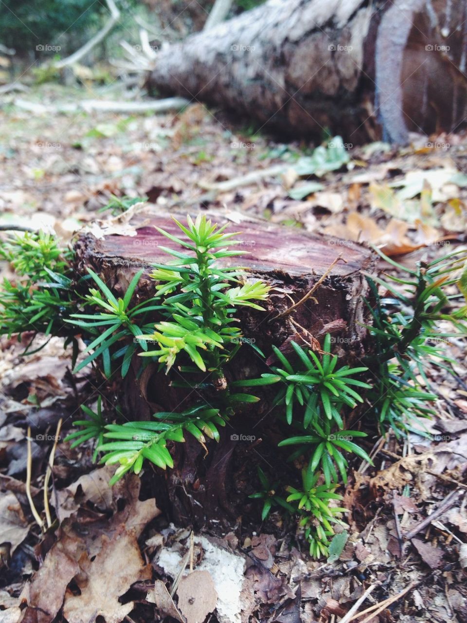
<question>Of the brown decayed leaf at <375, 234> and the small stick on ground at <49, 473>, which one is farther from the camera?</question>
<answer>brown decayed leaf</answer>
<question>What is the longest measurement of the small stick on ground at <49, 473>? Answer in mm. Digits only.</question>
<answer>64</answer>
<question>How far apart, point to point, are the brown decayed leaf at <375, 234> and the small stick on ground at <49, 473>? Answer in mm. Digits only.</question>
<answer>282</answer>
